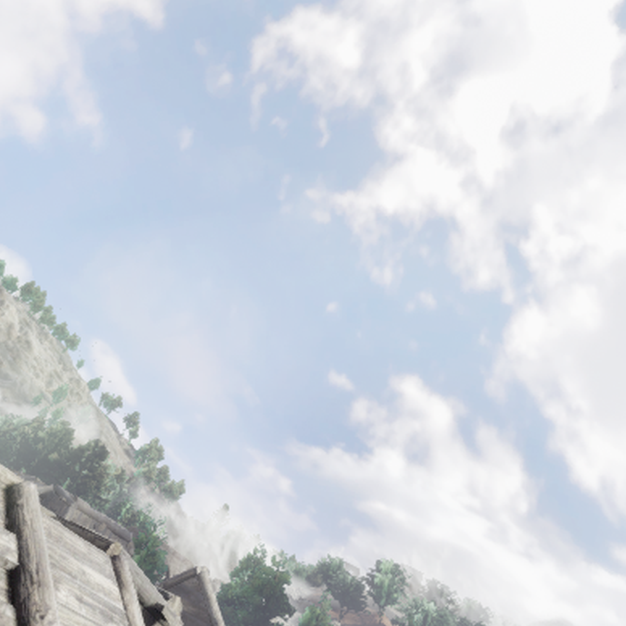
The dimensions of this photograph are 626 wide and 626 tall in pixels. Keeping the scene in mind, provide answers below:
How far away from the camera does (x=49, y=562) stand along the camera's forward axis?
7200mm

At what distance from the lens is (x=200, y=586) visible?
1998 cm

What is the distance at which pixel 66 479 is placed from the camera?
7728 cm

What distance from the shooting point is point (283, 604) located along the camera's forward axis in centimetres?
4463

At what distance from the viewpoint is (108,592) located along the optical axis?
8799 mm

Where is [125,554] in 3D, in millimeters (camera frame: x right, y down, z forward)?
(-3711, 4513, 10157)

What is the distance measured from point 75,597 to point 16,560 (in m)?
1.30

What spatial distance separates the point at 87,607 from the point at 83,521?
2253cm

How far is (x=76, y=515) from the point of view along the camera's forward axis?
2728cm

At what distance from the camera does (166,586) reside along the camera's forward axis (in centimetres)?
2058

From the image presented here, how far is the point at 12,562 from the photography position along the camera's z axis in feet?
22.6

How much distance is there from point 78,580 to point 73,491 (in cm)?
7972

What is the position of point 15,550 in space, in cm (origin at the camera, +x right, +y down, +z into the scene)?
(-416, 321, 710)

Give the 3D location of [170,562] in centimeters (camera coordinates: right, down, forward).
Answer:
(-1378, 2247, 4961)

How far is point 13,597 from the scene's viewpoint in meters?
6.58
